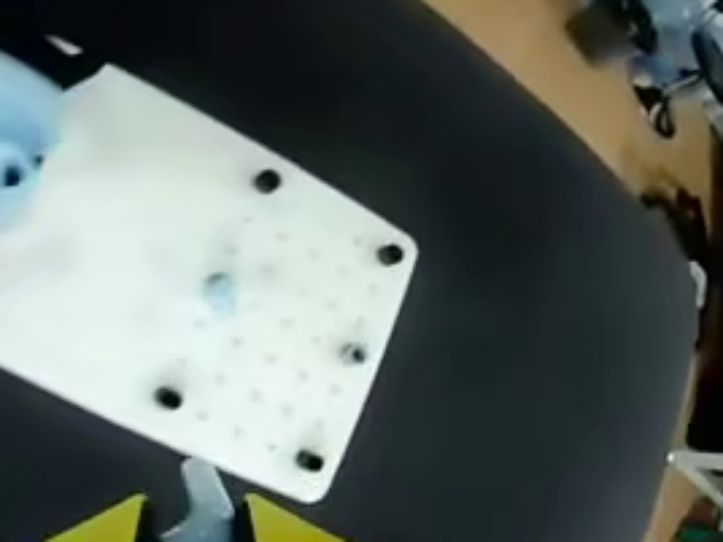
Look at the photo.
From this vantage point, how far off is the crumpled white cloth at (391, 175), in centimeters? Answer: The camera can't see the crumpled white cloth from here.
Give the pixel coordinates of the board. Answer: (284, 346)
